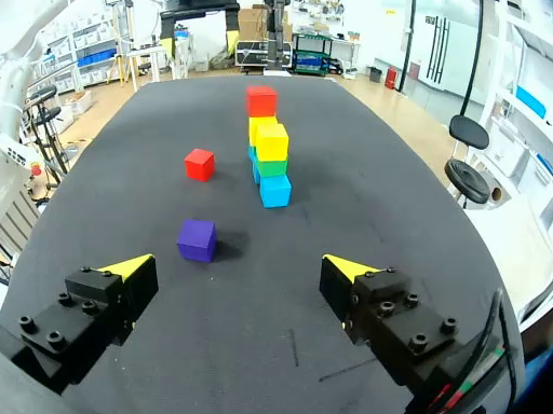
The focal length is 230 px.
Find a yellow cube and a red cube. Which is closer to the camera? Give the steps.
Yellow cube: at (272, 137), depth ≈ 22.6 cm
Red cube: at (200, 162), depth ≈ 29.0 cm
Depths: 22.6 < 29.0
Answer: yellow cube
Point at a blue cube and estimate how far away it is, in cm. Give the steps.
Position in the image: (277, 187)
Edge pixels: (260, 191), (291, 191)
Size in pixels = 291 - 260 = 31 px
Actual size ≈ 3.5 cm
Distance = focal length · actual size / size in pixels = 230 · 3.5 / 31 = 26.0 cm
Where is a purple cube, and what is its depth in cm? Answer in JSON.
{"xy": [198, 234], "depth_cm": 20.4}
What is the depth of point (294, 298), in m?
0.184
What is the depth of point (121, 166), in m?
0.331
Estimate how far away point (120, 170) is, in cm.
32.2
